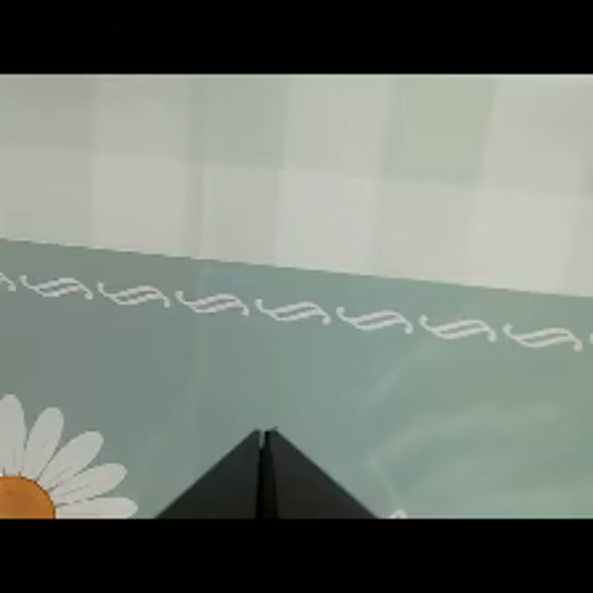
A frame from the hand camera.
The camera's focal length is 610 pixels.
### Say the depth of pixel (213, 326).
27.8 centimeters

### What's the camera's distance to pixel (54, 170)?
26.8 centimeters

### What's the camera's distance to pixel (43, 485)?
31.1 centimeters

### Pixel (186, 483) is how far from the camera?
30.3 centimeters

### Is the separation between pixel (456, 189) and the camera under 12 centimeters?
no

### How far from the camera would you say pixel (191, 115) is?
25.6 centimeters

